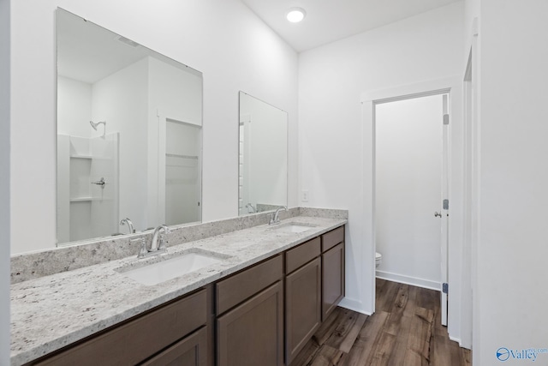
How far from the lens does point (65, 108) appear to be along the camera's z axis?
112 cm

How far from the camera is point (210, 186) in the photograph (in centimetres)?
181

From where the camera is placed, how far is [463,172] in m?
1.95

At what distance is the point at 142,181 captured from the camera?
4.67 feet

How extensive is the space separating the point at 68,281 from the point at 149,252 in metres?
0.38

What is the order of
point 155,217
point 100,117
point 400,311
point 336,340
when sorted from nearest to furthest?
point 100,117 → point 155,217 → point 336,340 → point 400,311

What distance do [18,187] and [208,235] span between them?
100 centimetres

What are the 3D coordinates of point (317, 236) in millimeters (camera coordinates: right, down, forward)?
(346, 424, 1983)

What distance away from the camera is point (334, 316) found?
2395 mm

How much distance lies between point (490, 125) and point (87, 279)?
5.95 ft

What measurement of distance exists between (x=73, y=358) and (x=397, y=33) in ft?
9.96

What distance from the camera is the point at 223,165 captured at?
192cm

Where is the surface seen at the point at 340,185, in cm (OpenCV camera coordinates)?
(70, 3, 260)

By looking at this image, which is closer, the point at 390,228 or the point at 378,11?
the point at 378,11

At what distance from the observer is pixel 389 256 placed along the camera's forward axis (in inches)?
127

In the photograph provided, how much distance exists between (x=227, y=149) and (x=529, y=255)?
1.77 meters

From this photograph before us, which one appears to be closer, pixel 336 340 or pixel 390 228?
pixel 336 340

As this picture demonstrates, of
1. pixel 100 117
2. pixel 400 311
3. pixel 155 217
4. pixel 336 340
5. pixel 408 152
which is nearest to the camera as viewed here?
pixel 100 117

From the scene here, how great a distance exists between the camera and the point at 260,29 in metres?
2.31

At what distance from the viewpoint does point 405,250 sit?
3113mm

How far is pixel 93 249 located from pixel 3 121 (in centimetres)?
96

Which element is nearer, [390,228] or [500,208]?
[500,208]

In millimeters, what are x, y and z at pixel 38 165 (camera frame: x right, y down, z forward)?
(-984, -72, 1039)
